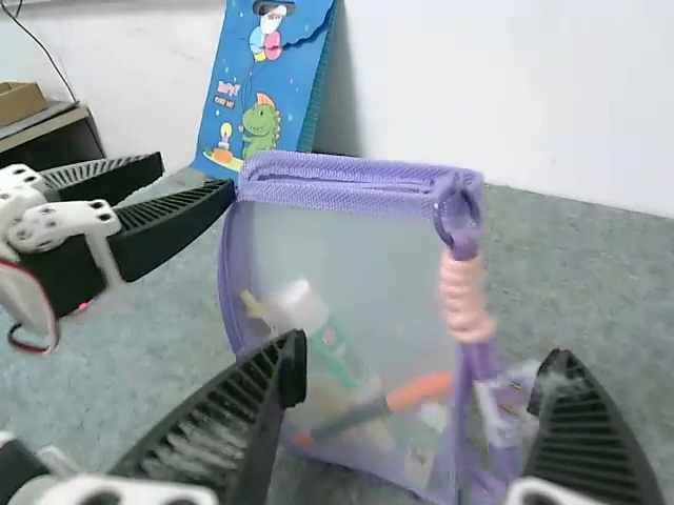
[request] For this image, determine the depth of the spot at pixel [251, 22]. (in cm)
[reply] 62.9 cm.
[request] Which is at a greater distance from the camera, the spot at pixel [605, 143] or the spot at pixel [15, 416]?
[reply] The spot at pixel [605, 143].
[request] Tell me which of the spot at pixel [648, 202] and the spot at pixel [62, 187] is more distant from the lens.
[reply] The spot at pixel [648, 202].
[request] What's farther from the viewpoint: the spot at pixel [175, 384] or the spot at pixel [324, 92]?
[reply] The spot at pixel [324, 92].
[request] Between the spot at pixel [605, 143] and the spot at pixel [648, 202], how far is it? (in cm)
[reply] 7.6 cm.
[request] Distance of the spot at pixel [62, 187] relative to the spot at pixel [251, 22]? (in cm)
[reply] 49.5 cm.
